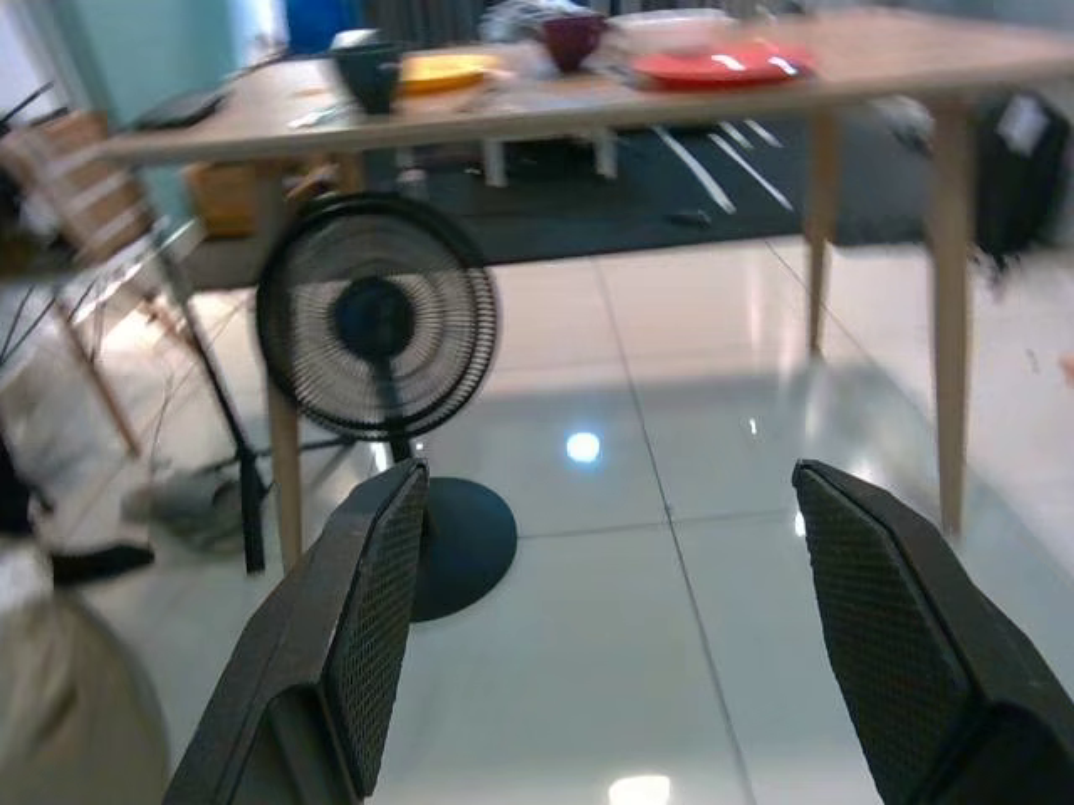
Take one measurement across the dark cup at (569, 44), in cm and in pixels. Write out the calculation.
Real size ≈ 6.6 cm
Opposite edges: (546, 44), (598, 44)
Apparent size = 598 - 546 = 52 px
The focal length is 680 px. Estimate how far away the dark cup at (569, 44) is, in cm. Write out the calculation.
Distance = focal length * real size / apparent size = 680 * 6.6 / 52 = 86.3 cm
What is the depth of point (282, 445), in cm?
93.3
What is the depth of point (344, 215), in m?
0.83
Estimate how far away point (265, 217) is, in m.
0.81
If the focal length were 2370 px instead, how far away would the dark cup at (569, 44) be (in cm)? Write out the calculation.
Distance = focal length * real size / apparent size = 2370 * 6.6 / 52 = 300.8 cm
